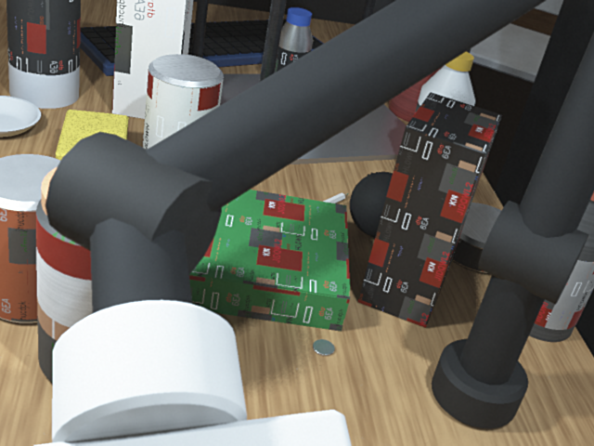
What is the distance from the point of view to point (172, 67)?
30.29 inches

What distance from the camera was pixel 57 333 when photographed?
0.52 metres

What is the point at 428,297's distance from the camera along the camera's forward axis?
655mm

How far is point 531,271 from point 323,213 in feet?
0.86

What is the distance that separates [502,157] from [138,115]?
2.08 metres

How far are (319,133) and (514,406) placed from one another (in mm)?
314

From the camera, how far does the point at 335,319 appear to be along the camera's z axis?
64.3 centimetres

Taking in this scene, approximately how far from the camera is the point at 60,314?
0.51 m

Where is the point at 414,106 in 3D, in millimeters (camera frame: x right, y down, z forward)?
(155, -154, 1015)

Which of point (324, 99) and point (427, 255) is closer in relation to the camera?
point (324, 99)

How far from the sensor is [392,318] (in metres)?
0.68

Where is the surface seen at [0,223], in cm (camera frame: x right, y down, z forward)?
(-20.5, 0.0, 54.3)

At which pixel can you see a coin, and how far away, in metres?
(323,347), 0.626 metres

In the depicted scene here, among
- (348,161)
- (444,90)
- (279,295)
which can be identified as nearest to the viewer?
(279,295)

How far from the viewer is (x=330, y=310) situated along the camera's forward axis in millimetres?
638

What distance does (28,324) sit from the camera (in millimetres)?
597

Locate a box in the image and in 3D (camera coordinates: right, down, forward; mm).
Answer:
(427, 206), at (105, -13, 615)

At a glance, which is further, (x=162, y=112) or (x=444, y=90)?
(x=444, y=90)

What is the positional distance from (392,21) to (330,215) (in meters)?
0.37
